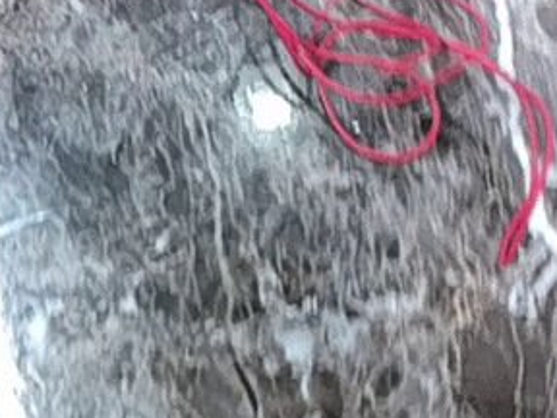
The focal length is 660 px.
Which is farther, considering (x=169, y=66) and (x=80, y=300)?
(x=169, y=66)

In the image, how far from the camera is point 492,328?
0.609 feet

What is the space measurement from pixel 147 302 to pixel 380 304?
0.225 feet

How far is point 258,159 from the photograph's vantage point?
207 mm

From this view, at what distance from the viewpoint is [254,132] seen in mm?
210

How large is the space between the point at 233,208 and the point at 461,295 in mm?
73

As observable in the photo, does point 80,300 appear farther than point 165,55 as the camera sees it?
No

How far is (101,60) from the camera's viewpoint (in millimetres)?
224

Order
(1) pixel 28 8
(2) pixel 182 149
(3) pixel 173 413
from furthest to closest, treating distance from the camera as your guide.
1. (1) pixel 28 8
2. (2) pixel 182 149
3. (3) pixel 173 413

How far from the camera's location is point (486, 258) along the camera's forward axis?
19.3 cm

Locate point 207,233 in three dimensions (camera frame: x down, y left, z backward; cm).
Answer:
(0.7, 2.1, -20.0)

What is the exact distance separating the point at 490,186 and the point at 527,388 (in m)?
0.061

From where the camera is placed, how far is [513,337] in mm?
184

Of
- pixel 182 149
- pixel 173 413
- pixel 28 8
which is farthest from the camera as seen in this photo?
pixel 28 8

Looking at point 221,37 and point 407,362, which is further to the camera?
point 221,37

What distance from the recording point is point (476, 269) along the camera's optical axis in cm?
19.2

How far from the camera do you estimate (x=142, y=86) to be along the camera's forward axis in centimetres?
21.9

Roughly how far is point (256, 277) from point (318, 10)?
3.78 inches

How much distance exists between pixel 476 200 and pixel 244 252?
0.073 m

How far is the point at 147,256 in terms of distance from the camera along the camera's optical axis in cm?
19.9

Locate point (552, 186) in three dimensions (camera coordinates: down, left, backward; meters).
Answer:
(-0.009, -0.086, -0.199)

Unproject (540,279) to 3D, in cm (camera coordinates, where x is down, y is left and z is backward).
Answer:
(1.9, -7.9, -18.9)

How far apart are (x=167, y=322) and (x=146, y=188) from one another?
43mm
